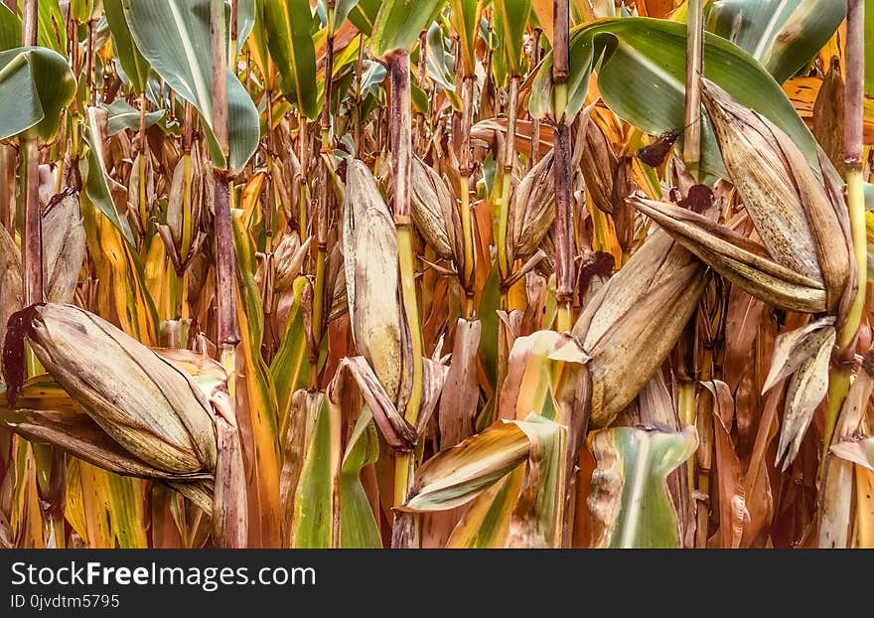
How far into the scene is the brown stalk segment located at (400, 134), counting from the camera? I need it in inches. Approximately 33.6 inches.
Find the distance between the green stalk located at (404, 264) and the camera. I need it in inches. 34.3 inches, roughly.
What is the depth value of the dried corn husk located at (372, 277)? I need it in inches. Depth: 33.8 inches.
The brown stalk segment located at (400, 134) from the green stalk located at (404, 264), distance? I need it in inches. Looks like 4.9 inches.
